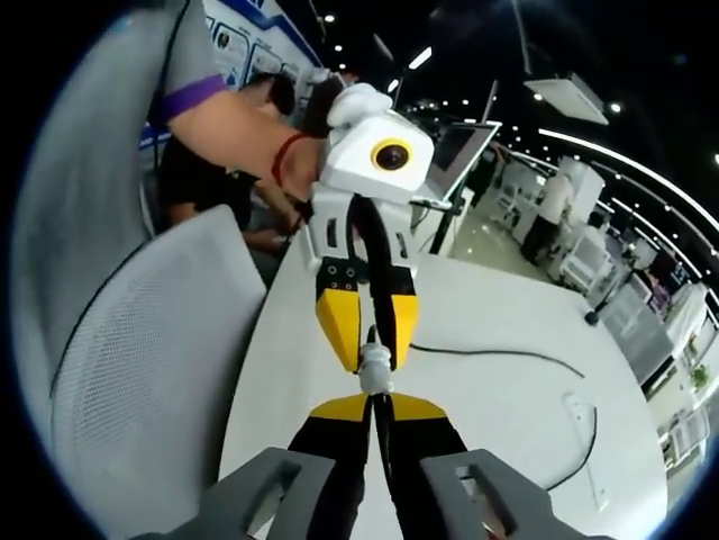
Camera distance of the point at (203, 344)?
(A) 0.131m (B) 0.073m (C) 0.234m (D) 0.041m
C
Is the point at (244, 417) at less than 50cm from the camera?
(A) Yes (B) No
A
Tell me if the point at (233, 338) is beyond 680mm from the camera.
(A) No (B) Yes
A
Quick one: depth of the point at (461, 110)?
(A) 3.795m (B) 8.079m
A
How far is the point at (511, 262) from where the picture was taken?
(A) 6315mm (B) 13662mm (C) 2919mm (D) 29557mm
C
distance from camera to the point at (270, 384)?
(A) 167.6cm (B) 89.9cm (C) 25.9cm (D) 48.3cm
C
